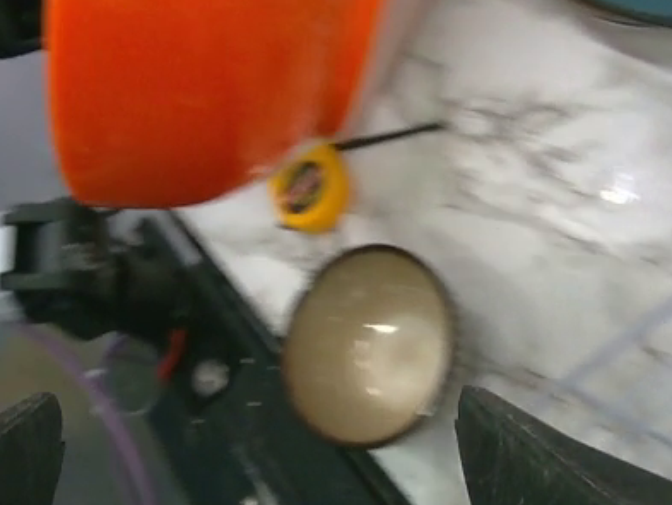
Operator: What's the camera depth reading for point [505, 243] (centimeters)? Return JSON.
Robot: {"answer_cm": 39.4}
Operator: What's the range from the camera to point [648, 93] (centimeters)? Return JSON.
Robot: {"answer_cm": 37.1}
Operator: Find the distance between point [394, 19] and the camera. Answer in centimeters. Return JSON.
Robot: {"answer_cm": 46.0}
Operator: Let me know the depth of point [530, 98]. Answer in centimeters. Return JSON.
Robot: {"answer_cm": 41.2}
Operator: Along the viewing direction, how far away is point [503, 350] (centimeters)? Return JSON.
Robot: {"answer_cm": 37.6}
